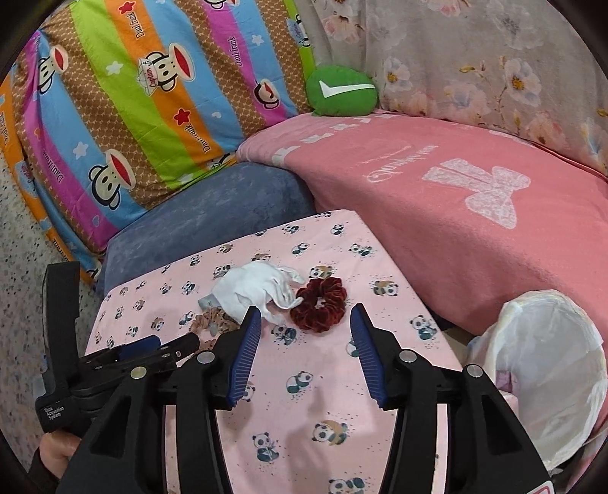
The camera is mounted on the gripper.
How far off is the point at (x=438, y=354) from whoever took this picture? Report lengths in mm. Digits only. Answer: 218
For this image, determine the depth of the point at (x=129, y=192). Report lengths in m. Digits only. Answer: 0.680
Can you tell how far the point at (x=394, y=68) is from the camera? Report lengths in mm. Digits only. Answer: 721
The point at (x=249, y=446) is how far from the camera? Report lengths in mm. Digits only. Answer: 185
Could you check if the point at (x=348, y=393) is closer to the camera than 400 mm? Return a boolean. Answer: true
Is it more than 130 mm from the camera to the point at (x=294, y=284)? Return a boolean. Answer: true
